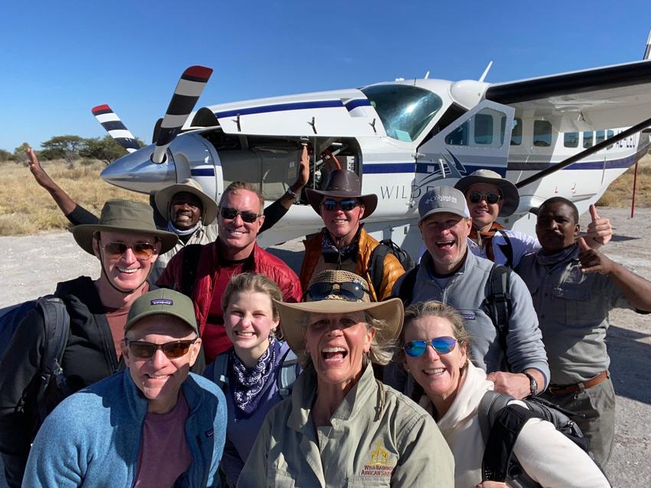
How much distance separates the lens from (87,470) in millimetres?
1808

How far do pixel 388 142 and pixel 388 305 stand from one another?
5.38 m

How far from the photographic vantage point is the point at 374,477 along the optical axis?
153cm

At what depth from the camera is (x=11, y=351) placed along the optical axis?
2108 millimetres

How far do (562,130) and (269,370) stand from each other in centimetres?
878

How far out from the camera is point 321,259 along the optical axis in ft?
11.1

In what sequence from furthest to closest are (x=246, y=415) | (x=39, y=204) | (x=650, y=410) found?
(x=39, y=204), (x=650, y=410), (x=246, y=415)

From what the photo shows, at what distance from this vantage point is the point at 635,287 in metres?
2.65

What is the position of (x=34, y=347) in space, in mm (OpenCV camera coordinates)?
(-1239, 445, 2097)

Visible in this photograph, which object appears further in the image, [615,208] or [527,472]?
[615,208]

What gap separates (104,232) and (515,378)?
209 cm

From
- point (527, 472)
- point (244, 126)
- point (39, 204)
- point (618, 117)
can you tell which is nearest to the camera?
point (527, 472)

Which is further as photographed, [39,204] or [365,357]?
[39,204]

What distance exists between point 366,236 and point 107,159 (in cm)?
5050

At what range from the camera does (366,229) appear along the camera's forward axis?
7.39 metres

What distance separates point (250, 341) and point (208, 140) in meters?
4.49

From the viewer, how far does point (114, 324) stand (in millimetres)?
2332

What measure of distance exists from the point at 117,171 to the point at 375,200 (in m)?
3.65

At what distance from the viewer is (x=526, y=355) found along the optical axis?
2.34 m

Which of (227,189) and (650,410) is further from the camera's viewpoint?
(650,410)

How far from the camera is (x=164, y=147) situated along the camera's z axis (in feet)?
19.3

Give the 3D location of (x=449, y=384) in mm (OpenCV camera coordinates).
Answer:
(480, 545, 1839)

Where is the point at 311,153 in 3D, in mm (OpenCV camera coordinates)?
(-193, -1249, 6809)
